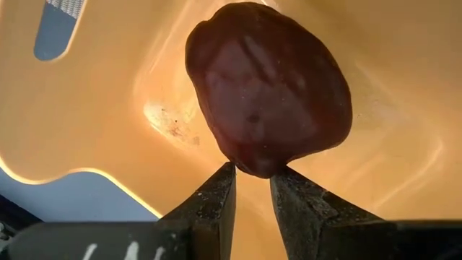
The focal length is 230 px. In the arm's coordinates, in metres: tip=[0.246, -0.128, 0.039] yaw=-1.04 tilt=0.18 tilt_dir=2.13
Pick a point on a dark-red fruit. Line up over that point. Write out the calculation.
Dark-red fruit: pixel (268, 89)
Spot straight below the gripper: (254, 172)
Error right in the image ≈ 0.005 m
Error up in the image ≈ 0.041 m
Image right, in the arm's axes = (cos(yaw), sin(yaw)) = (cos(-1.04), sin(-1.04)) = (0.506, -0.862)
Image up, in the arm's axes = (-sin(yaw), cos(yaw)) = (0.862, 0.506)
Move = error right · image right + error up · image up = 0.005 · (0.506, -0.862) + 0.041 · (0.862, 0.506) = (0.038, 0.016) m
New position = tip + move = (0.246, -0.128) + (0.038, 0.016) = (0.284, -0.112) m
Length of the move = √(0.038² + 0.016²) = 0.041 m
Lined up to begin with (within 0.02 m)? 0.041 ≥ 0.02, so no
